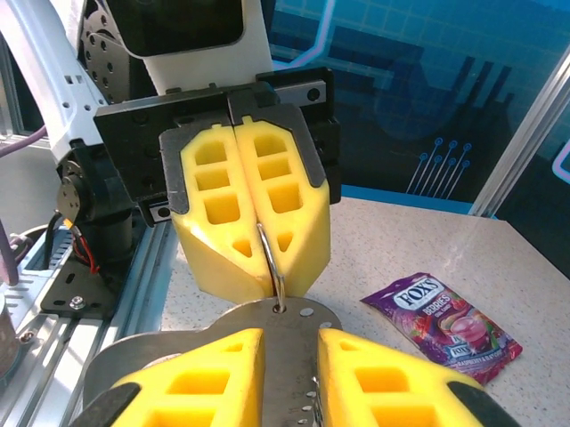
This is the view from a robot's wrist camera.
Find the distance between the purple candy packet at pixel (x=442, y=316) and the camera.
17.5 inches.
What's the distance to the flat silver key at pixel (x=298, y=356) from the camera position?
3.9 inches.
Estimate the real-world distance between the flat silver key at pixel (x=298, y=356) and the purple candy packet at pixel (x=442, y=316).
16.0 inches.
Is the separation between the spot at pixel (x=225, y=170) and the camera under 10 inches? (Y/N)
Y.
